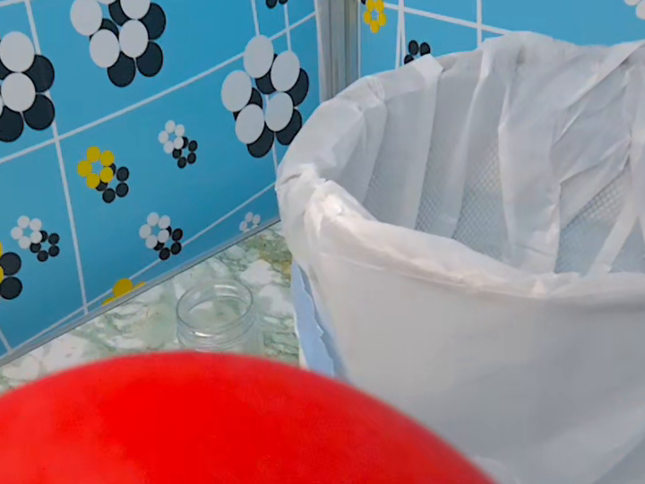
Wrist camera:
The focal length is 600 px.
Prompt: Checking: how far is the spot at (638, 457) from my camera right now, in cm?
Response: 24.6 cm.

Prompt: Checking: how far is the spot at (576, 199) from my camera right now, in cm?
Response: 41.9 cm.

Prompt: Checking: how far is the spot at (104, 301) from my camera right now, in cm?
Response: 72.9 cm.

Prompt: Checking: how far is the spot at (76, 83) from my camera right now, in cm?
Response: 62.3 cm.

